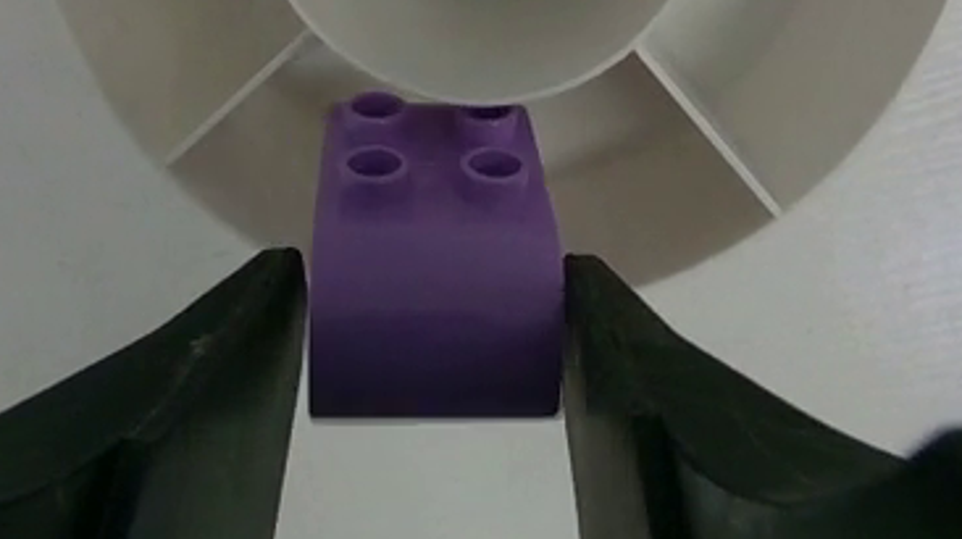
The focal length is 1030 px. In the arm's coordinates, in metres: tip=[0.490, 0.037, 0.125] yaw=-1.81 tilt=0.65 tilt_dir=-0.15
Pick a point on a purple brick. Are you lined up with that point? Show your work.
Purple brick: pixel (435, 274)
Spot straight below the gripper: (421, 256)
Offset right in the picture ≈ 0.004 m
Offset up in the picture ≈ 0.002 m
Picture right, in the arm's axes = (cos(yaw), sin(yaw)) = (cos(-1.81), sin(-1.81)) = (-0.237, -0.972)
Picture up, in the arm's axes = (-sin(yaw), cos(yaw)) = (0.972, -0.237)
Move = offset right × picture right + offset up × picture up = 0.004 × (-0.237, -0.972) + 0.002 × (0.972, -0.237) = (0.001, -0.004) m
Goal = tip + move = (0.490, 0.037) + (0.001, -0.004) = (0.491, 0.033) m
Distance to move = √(0.001² + (-0.004)²) = 0.004 m
Lined up (within 0.02 m)? 0.004 < 0.02, so yes
